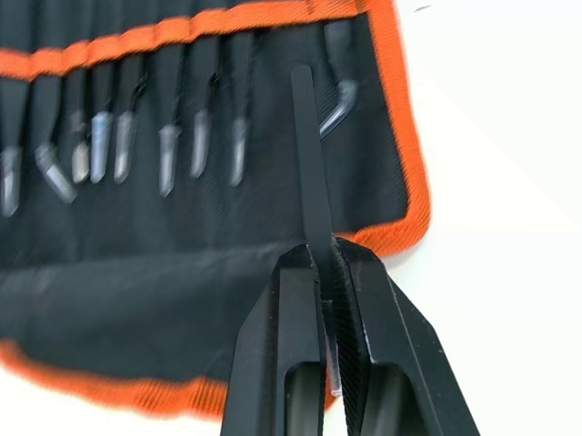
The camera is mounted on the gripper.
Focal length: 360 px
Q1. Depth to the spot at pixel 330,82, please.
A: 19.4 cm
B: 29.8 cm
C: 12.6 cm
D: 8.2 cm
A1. C

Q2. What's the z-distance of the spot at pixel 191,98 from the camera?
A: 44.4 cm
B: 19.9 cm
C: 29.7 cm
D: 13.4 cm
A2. D

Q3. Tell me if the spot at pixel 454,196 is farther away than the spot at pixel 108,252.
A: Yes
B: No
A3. B

